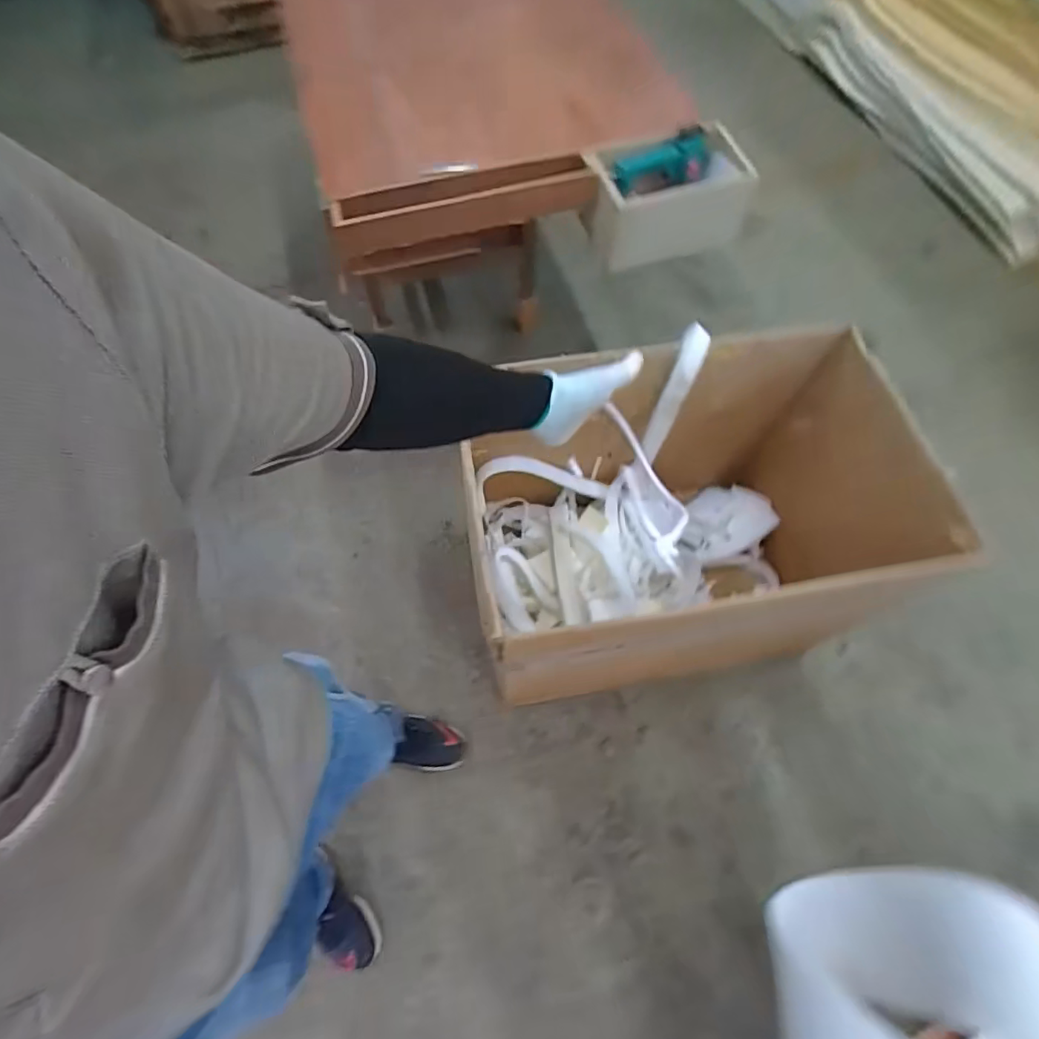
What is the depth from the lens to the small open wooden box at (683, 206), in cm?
102.9
